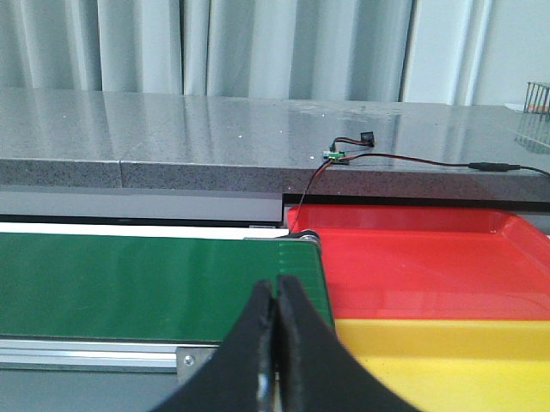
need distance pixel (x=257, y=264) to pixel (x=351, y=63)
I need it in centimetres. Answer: 94.3
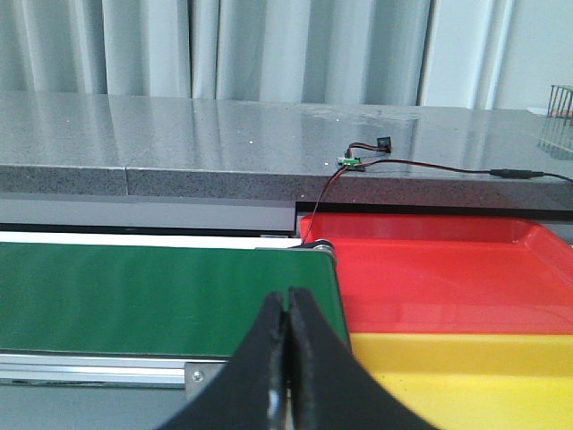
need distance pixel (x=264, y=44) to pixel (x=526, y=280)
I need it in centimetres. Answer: 93.9
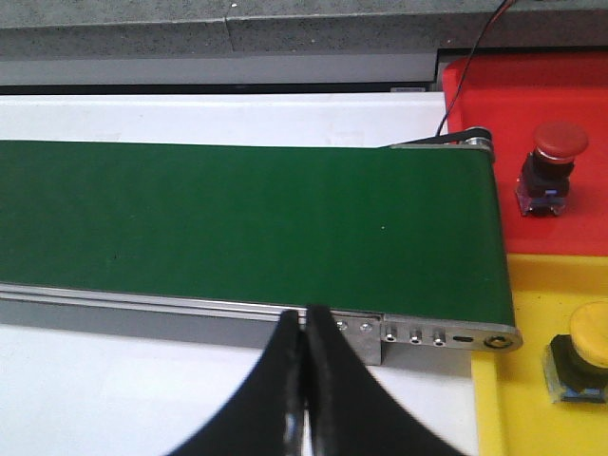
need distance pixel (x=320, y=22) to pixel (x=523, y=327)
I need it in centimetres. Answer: 33.9
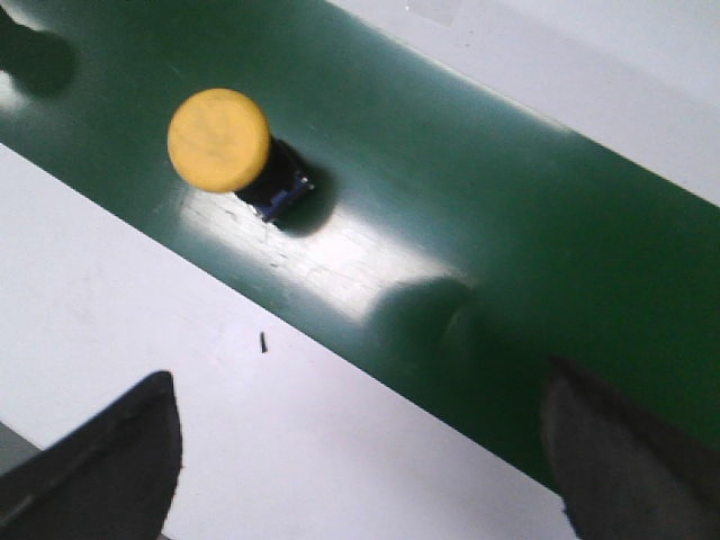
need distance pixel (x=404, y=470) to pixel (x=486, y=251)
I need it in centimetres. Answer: 14.8
